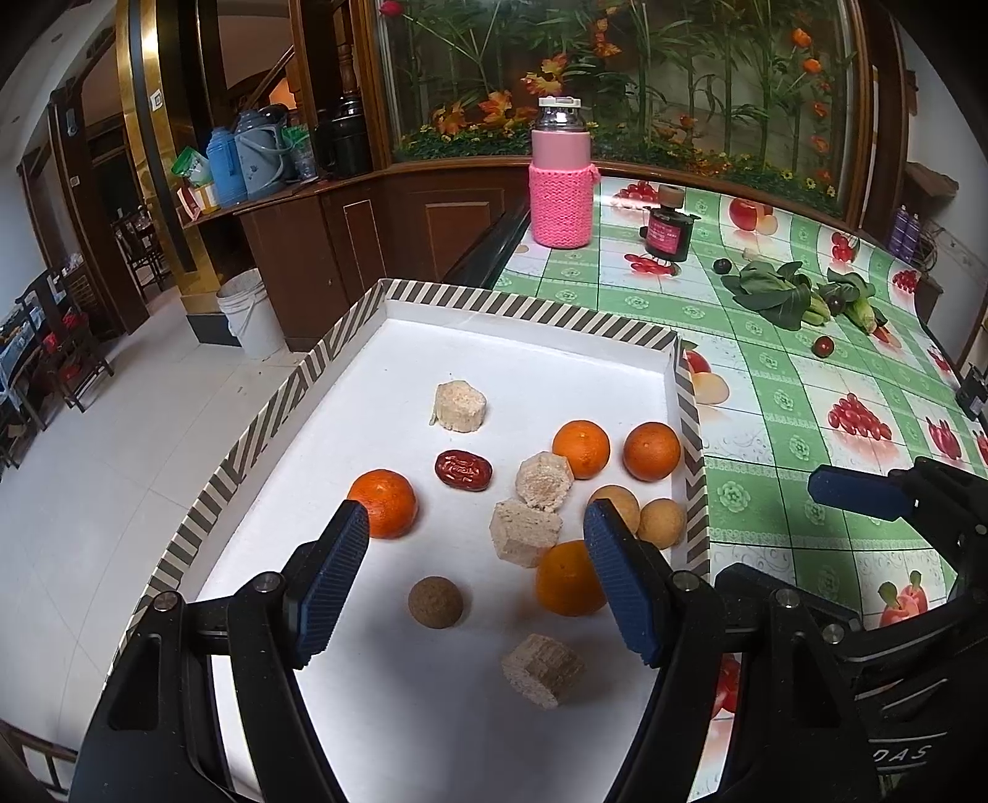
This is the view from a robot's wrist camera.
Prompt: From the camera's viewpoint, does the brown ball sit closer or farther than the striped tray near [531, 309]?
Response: Closer

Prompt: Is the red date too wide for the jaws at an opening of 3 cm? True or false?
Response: False

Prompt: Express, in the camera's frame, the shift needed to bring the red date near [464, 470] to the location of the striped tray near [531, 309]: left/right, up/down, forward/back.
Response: Right: 4.5 cm / up: 9.8 cm / forward: 7.3 cm

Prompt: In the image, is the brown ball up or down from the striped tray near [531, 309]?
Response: Down

